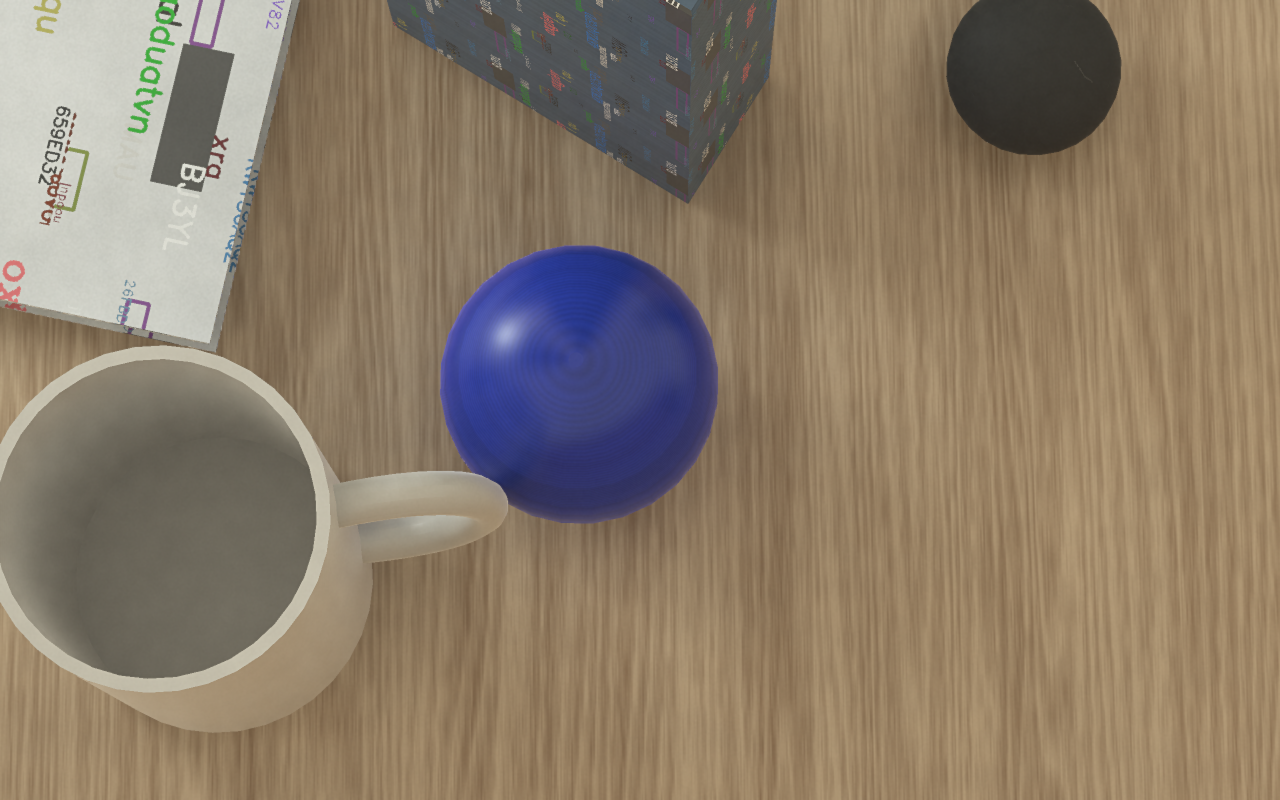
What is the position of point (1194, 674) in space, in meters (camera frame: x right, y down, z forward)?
(0.136, 0.067, 0.898)

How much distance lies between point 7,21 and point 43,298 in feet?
0.234

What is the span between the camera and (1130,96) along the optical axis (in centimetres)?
92.2

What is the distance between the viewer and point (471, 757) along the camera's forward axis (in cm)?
89.6

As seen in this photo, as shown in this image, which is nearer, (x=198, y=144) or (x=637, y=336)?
(x=637, y=336)

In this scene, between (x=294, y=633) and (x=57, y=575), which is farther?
(x=57, y=575)

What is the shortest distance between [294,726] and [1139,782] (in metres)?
0.207

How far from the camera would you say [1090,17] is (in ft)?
2.913

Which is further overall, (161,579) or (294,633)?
(161,579)

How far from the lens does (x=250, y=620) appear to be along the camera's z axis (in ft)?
2.946

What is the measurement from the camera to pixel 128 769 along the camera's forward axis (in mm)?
896

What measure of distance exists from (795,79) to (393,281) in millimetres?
113

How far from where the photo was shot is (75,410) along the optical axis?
2.684 ft

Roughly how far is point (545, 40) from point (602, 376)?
0.257ft

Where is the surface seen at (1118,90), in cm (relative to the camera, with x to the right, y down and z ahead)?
(12.0, -7.8, 92.2)

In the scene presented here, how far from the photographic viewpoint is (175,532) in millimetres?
902

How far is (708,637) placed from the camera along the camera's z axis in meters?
0.900
